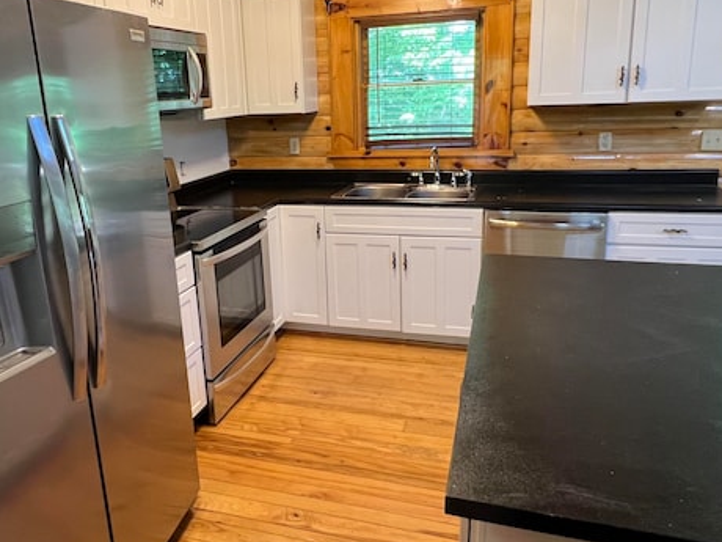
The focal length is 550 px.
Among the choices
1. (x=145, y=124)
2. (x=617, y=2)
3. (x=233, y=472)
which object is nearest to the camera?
(x=145, y=124)

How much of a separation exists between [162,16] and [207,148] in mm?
1157

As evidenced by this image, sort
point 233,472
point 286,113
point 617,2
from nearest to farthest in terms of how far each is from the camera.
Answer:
point 233,472, point 617,2, point 286,113

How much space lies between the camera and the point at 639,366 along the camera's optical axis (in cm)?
120

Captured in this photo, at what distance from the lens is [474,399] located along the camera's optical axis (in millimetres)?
1075

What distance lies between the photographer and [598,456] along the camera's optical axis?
0.91 m

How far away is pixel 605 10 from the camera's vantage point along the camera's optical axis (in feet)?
9.46

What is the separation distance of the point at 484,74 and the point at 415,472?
92.1 inches

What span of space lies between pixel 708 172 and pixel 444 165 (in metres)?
1.46

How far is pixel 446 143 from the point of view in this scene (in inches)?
142

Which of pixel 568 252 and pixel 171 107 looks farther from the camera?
pixel 568 252

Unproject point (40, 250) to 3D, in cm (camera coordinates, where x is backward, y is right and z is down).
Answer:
(-127, -77, -5)

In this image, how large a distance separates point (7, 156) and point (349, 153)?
2713mm

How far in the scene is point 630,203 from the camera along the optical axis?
9.60ft

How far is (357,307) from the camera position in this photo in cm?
345

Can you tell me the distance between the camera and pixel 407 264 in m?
3.28

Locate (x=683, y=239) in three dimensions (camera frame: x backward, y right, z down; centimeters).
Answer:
(-289, 159, -17)

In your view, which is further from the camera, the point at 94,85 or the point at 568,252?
the point at 568,252

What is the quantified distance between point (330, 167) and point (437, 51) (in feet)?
3.37

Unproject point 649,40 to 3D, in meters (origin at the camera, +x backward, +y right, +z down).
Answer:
(-2.89, 1.47, -1.19)

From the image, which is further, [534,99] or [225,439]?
[534,99]

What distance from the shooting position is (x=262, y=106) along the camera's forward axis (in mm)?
3491

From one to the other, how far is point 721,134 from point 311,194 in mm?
2341
